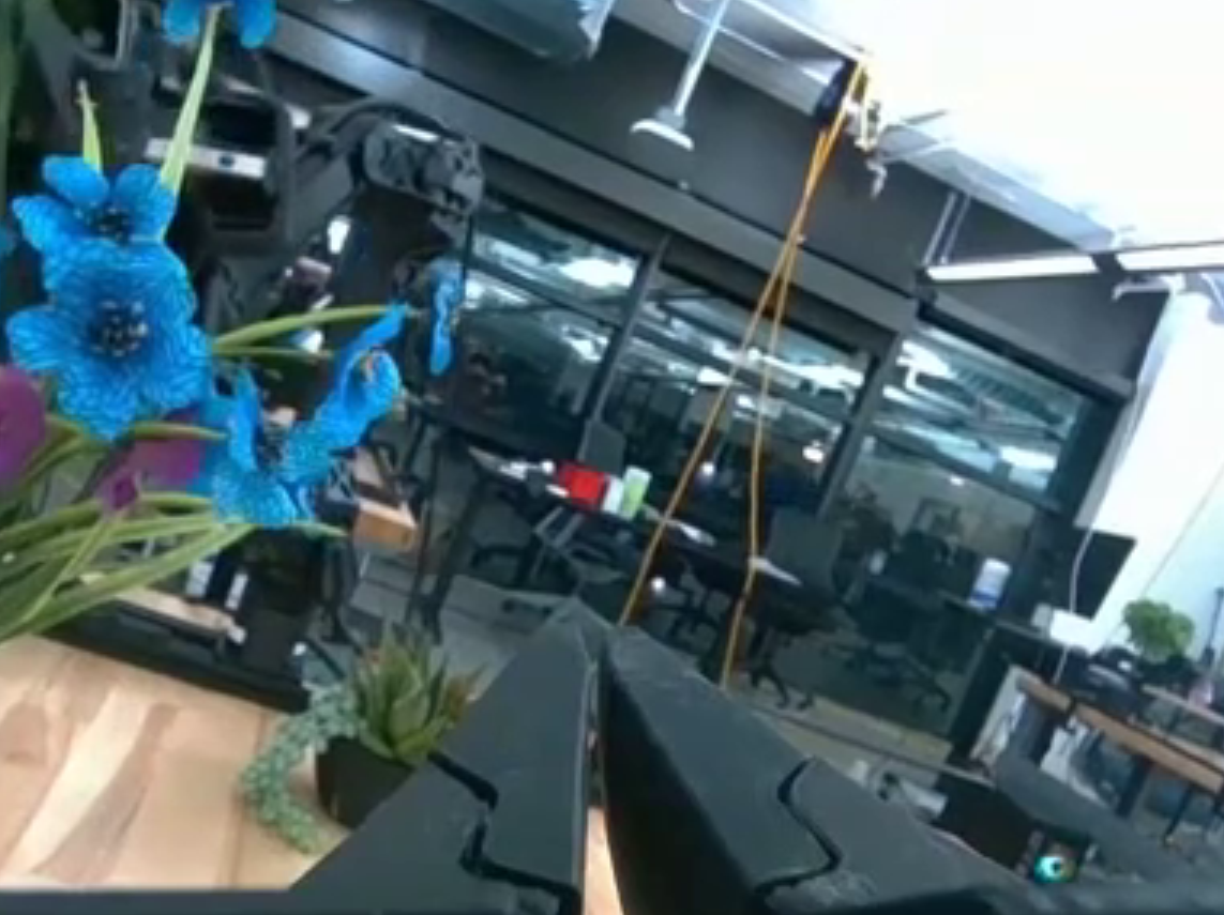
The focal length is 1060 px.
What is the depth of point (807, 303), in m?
4.499
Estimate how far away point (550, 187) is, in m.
4.301
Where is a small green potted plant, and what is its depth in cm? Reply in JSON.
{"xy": [374, 720], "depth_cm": 58.5}
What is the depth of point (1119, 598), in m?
3.689
